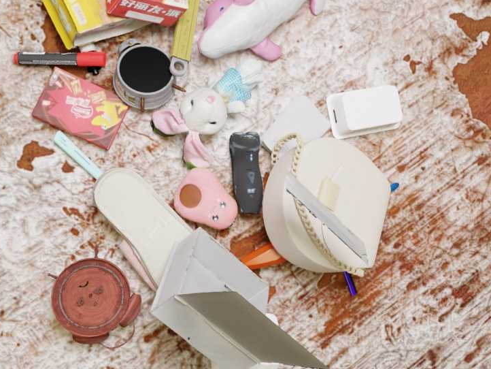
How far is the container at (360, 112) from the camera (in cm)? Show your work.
Edge pixels: (329, 118), (400, 104)
True span parallel to the image plane ≈ 12.8 cm
Apparent span = √((400 − 329)² + (118 − 104)²) = 72 px
Focal length ≈ 620 px
Distance = focal length × true span / apparent span = 620 × 12.8 / 72 = 110.2 cm
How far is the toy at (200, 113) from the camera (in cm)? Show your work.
Edge pixels: (153, 128), (262, 65)
True span parallel to the image plane ≈ 20.4 cm
Apparent span = √((262 − 153)² + (128 − 65)²) = 126 px
Distance = focal length × true span / apparent span = 620 × 20.4 / 126 = 100.4 cm
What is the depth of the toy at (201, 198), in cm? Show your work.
Edge pixels: (177, 187), (238, 212)
True span parallel to the image plane ≈ 10.8 cm
Apparent span = √((238 − 177)² + (212 − 187)²) = 66 px
Distance = focal length × true span / apparent span = 620 × 10.8 / 66 = 101.5 cm
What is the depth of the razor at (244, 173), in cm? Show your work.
Edge pixels: (244, 132), (249, 214)
True span parallel to the image plane ≈ 13.7 cm
Apparent span = √((249 − 244)² + (214 − 132)²) = 82 px
Distance = focal length × true span / apparent span = 620 × 13.7 / 82 = 103.6 cm
